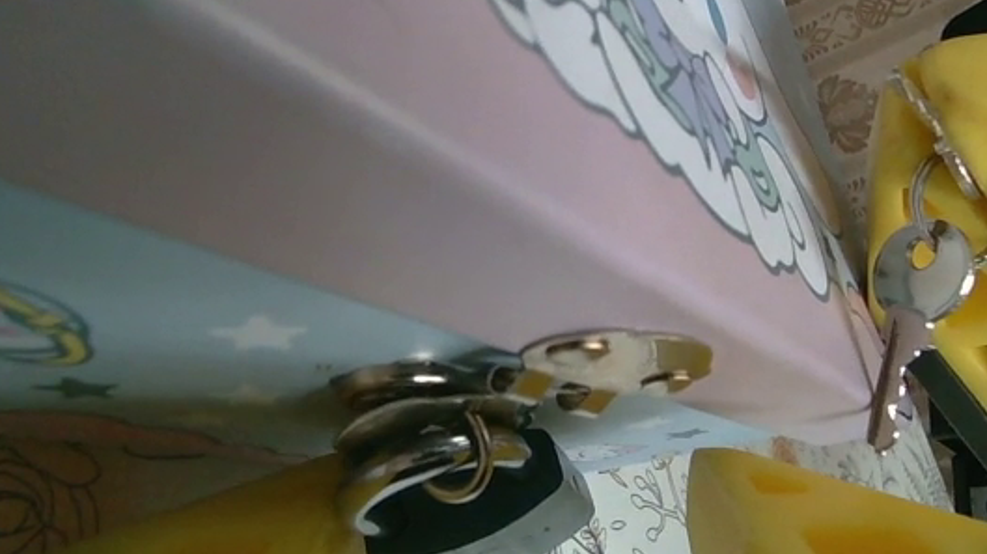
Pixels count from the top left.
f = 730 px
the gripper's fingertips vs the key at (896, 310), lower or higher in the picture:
lower
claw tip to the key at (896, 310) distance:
0.06 metres
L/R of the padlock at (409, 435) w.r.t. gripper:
left
